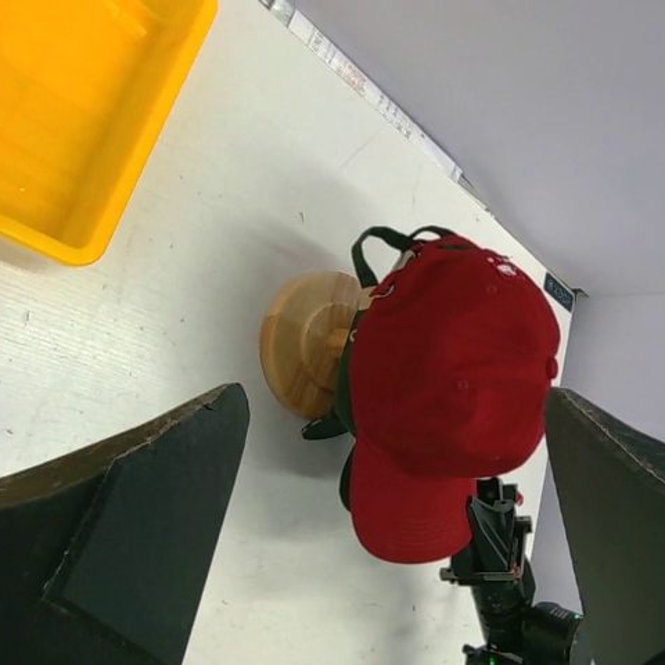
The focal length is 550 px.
Drag the red hat horizontally toward the nearest side edge of the frame. Which of its sides is at the back, left or right?
Answer: left
Swinging the camera left or right: which one points it more at the red hat?
Answer: right
